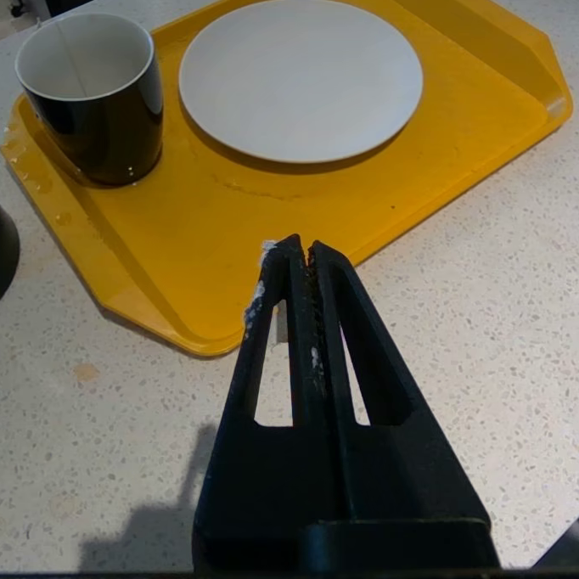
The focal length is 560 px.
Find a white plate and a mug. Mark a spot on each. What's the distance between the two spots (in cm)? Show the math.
White plate: pixel (300, 75), depth ≈ 49.2 cm
Mug: pixel (86, 59), depth ≈ 41.2 cm
Difference in the image plane ≈ 16.8 cm
Depth difference = 49.2 - 41.2 = 8.0 cm
Straight-line distance = √(difference in the image plane² + depth difference²) = √(16.8² + 8.0²) = 18.6 cm
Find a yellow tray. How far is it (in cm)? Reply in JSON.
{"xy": [161, 238], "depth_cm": 41.7}
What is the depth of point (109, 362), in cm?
37.0
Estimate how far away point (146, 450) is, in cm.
34.0
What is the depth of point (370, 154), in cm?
45.8
